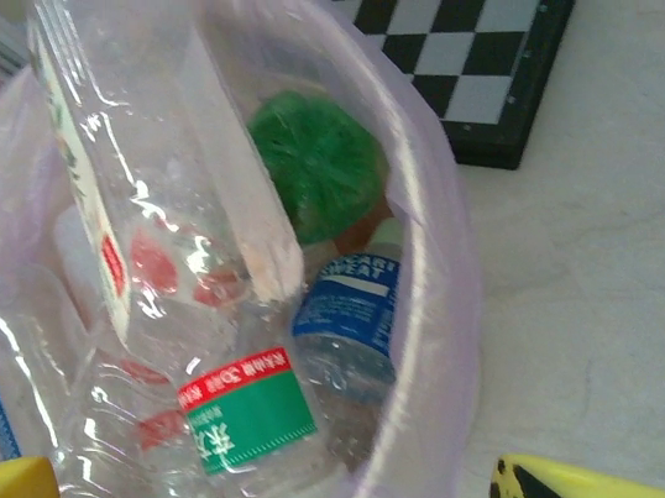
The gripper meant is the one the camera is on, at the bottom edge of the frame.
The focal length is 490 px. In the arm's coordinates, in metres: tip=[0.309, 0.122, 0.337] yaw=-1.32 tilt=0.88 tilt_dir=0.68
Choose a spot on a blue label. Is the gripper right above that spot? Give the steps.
Blue label: at (351, 297)
Going straight down, the gripper lands at: (357, 472)
Offset right in the picture ≈ -0.013 m
Offset up in the picture ≈ 0.069 m
Picture right, in the arm's axes = (cos(yaw), sin(yaw)) = (cos(-1.32), sin(-1.32)) = (0.248, -0.969)
Picture up, in the arm's axes = (-sin(yaw), cos(yaw)) = (0.969, 0.248)
Move = offset right * picture right + offset up * picture up = -0.013 * (0.248, -0.969) + 0.069 * (0.969, 0.248) = (0.064, 0.030) m
Target = tip + move = (0.309, 0.122) + (0.064, 0.030) = (0.373, 0.152) m
Distance to move = sqrt(0.064^2 + 0.030^2) = 0.071 m
Lined up (within 0.02 m)? 0.071 >= 0.02, so no
